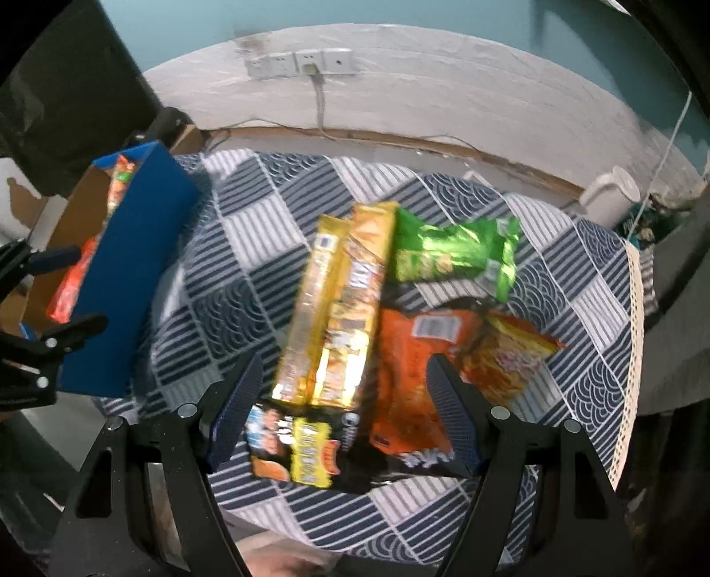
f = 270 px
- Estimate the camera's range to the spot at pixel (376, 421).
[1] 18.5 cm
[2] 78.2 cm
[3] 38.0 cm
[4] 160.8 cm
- 1
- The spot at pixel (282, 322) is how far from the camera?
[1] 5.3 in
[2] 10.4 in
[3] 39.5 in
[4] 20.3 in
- 2
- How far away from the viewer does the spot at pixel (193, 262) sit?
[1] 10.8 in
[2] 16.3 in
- 1
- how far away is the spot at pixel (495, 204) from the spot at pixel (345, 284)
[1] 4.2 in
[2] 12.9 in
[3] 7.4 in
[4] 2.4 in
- 3
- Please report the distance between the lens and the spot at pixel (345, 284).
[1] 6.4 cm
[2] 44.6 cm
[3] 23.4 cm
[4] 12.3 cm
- 3
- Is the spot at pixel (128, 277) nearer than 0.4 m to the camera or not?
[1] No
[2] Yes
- 2
